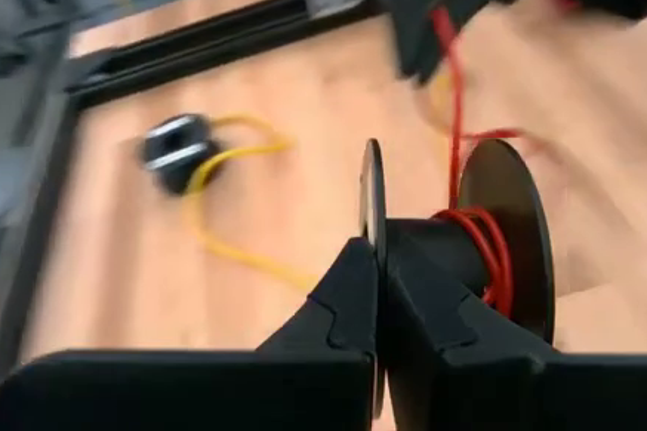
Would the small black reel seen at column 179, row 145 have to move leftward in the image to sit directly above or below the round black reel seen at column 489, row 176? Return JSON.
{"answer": "no"}
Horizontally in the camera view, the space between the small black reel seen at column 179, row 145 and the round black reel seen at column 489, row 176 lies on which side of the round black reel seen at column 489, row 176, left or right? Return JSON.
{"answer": "left"}
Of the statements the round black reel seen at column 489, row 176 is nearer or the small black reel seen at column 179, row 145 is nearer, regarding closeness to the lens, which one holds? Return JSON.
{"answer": "the round black reel is nearer"}
